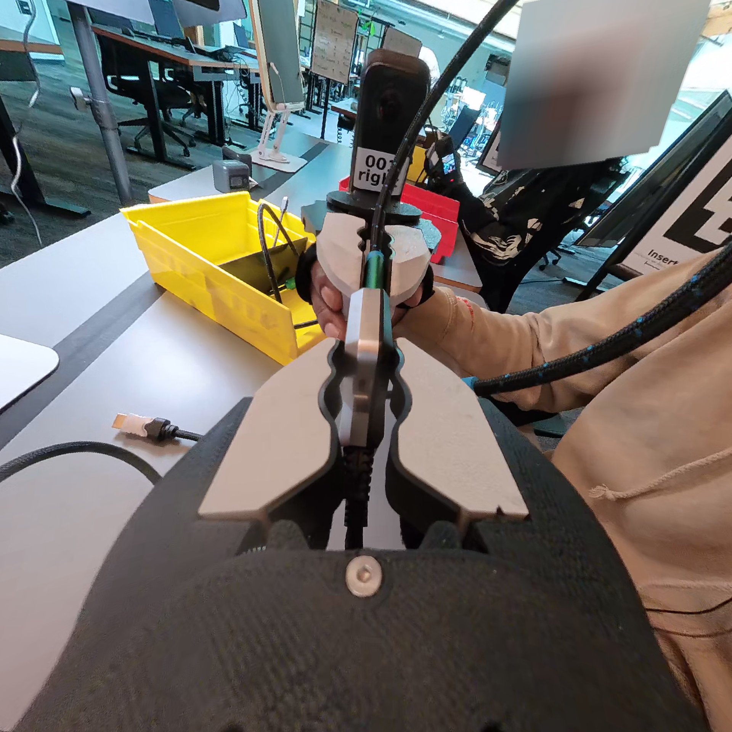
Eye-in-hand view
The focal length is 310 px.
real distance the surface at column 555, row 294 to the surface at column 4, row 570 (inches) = 131
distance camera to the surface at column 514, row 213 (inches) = 37
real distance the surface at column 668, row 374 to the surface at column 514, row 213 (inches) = 32
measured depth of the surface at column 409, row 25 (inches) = 183
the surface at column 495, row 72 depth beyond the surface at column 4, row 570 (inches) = 168
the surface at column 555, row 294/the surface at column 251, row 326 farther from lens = surface at column 555, row 294
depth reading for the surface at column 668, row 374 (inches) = 12
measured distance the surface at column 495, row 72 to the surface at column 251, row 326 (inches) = 245
